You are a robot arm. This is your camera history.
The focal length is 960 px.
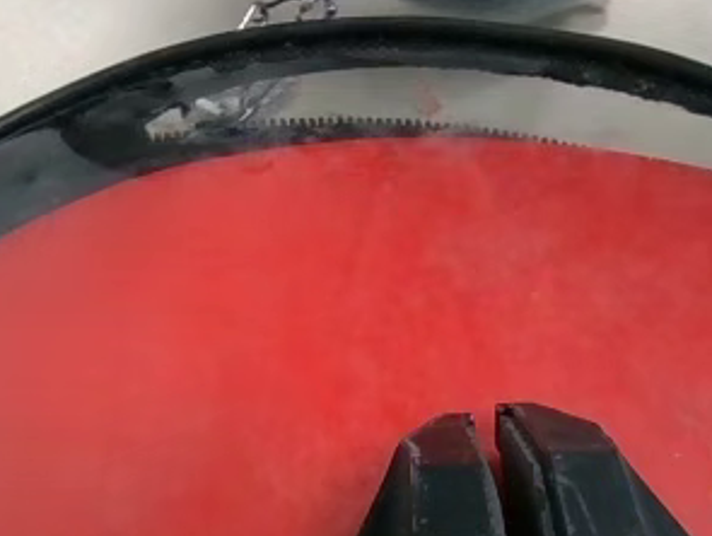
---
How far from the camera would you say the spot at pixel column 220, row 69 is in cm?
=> 15.4cm
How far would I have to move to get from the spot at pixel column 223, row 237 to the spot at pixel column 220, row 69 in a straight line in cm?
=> 3.5cm
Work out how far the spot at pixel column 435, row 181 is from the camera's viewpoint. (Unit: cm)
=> 13.5cm
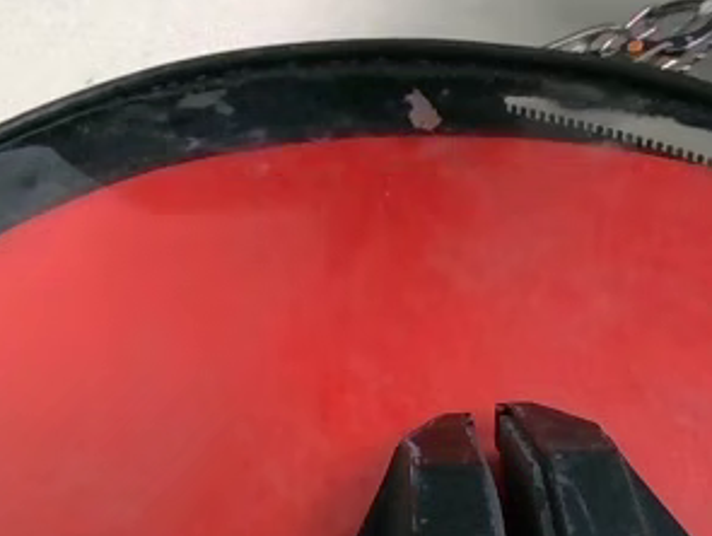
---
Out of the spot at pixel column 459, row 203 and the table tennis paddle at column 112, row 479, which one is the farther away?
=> the spot at pixel column 459, row 203
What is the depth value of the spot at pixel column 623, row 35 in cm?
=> 16.8cm
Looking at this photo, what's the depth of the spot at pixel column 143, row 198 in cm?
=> 13.9cm
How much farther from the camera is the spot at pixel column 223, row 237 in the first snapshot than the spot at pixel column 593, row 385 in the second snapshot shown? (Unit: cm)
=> 2.1cm
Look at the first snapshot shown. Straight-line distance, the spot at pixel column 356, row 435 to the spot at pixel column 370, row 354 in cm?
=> 1.2cm
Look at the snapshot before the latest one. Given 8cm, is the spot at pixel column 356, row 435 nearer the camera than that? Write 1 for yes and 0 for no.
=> 0
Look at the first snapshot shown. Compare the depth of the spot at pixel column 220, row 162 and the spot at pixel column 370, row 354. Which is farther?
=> the spot at pixel column 220, row 162
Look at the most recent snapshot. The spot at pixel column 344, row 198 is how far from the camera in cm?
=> 13.5cm
